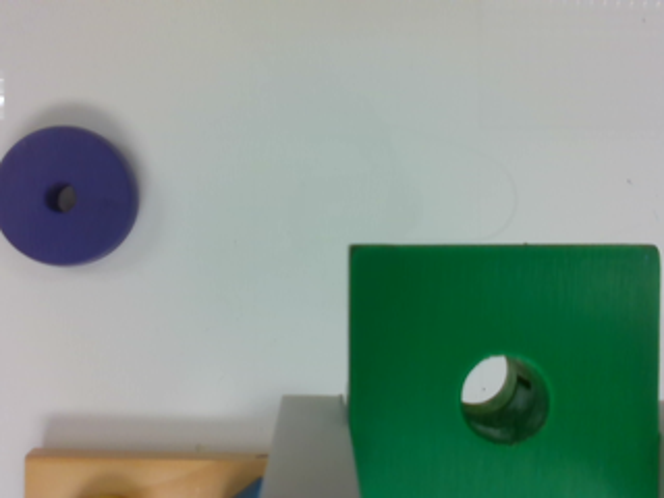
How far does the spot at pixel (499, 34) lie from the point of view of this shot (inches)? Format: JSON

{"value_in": 14.7}

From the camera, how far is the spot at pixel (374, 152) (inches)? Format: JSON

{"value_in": 14.6}

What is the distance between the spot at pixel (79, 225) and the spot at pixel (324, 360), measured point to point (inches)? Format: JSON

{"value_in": 6.2}

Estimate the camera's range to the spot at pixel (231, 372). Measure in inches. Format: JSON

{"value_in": 14.6}

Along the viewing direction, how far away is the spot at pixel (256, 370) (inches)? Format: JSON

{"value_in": 14.6}

